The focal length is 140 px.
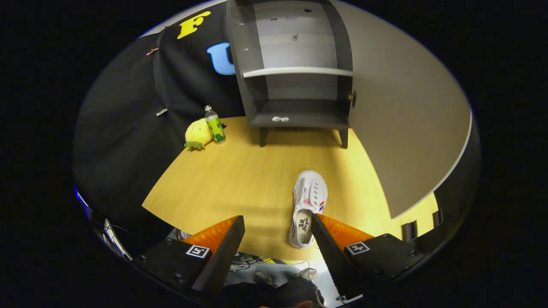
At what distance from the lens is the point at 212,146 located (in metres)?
0.659

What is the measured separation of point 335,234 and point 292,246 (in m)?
0.266

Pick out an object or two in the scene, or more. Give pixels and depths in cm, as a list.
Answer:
- white shoe (308, 205): 30.9 cm
- yellow plush toy (198, 134): 60.7 cm
- green-labelled bottle (214, 125): 59.3 cm
- grey shoe cabinet (295, 85): 60.2 cm

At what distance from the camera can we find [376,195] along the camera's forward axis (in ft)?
1.115

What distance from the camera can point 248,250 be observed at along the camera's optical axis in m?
0.291

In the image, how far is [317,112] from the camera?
515 mm

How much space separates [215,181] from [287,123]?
0.353m

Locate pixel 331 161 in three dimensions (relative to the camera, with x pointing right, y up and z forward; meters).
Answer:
(0.194, -0.008, 0.480)

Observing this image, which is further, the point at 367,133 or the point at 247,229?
the point at 247,229

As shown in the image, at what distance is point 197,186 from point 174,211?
0.150 metres

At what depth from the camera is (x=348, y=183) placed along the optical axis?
1.308ft

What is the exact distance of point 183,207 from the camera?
1.295 ft

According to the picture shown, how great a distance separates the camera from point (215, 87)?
715 millimetres

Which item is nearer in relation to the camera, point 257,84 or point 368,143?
point 368,143

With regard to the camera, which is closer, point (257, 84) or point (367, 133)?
point (367, 133)

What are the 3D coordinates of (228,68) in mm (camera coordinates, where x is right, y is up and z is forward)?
(-281, 602, 604)

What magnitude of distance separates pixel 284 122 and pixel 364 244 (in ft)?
1.543

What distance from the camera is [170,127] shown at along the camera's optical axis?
0.814 metres
